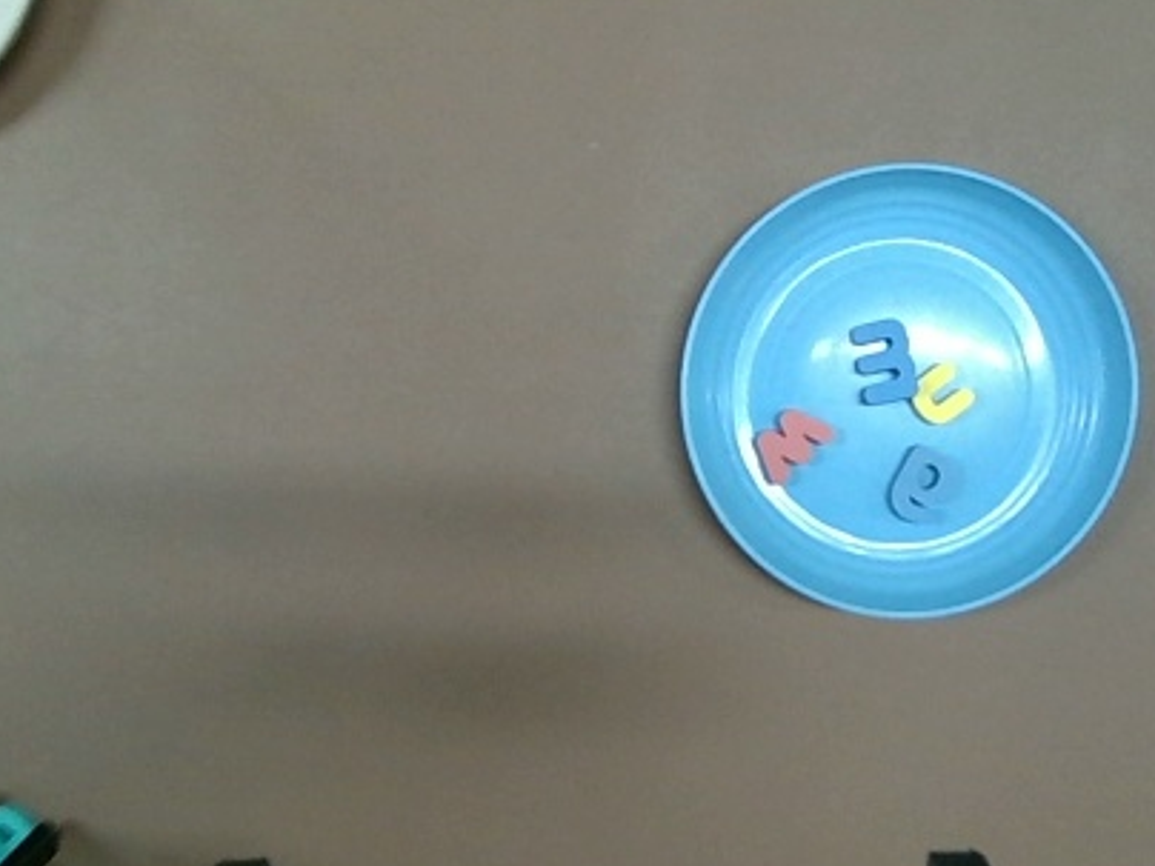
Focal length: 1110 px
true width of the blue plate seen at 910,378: 19.6cm
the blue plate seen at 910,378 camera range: 49.6cm
